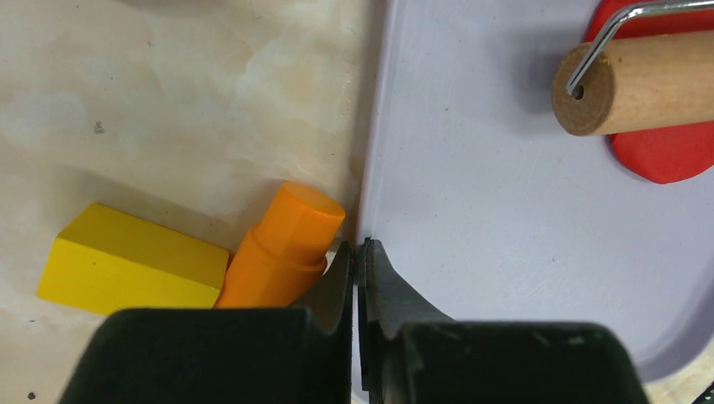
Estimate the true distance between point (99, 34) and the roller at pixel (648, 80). Around 7 in, point to point.
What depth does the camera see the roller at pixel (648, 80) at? It's about 4 in away.
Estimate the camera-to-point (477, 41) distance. About 5 in.
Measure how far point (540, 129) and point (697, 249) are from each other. Approximately 5 in.
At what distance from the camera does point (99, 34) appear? Close to 4 in.
